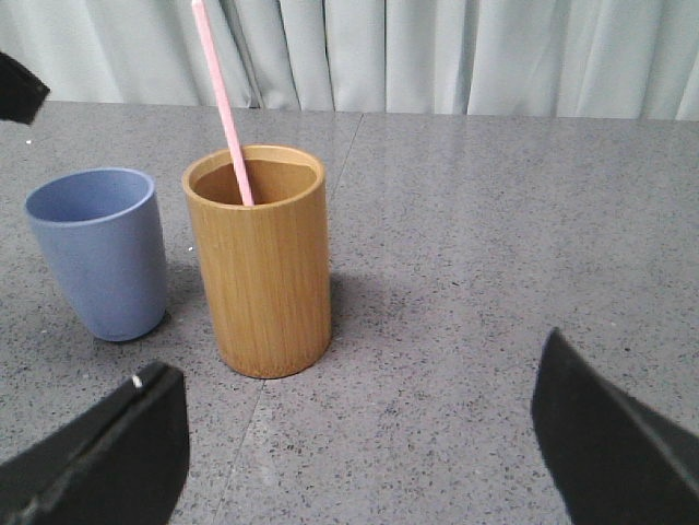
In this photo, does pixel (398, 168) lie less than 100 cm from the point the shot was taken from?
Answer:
Yes.
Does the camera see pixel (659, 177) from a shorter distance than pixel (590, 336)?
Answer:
No.
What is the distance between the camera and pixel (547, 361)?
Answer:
10.9 cm.
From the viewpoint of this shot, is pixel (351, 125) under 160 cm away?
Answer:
Yes.
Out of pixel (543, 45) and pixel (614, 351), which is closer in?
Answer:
Pixel (614, 351).
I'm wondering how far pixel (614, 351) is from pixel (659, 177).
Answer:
28.3 cm.
